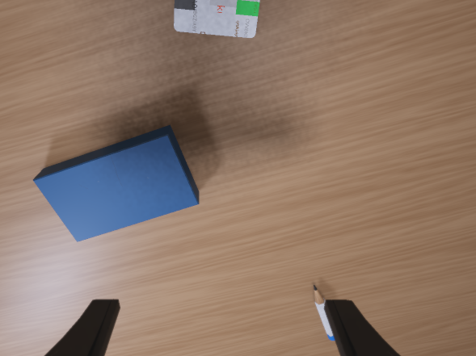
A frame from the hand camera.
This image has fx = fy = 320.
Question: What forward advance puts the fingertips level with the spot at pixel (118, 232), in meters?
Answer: 0.152 meters more.

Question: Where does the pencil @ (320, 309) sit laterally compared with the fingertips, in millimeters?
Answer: Probably 105 millimeters right.

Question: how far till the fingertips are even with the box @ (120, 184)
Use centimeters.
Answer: Estimated 13.2 centimeters.

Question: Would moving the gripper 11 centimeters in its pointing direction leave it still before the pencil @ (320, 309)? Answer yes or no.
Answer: yes

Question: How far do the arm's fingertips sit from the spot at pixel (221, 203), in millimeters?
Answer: About 168 millimeters.

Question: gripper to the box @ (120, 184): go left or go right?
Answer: Hmm, left.

